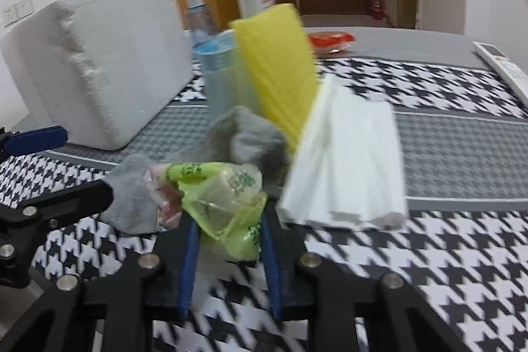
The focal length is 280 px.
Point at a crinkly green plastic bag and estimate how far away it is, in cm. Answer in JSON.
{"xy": [224, 197], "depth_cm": 10.4}
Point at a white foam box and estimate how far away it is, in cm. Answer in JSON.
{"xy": [99, 61], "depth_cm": 22.7}
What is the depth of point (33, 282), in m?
0.15
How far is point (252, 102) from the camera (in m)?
0.17
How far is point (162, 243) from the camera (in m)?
0.09
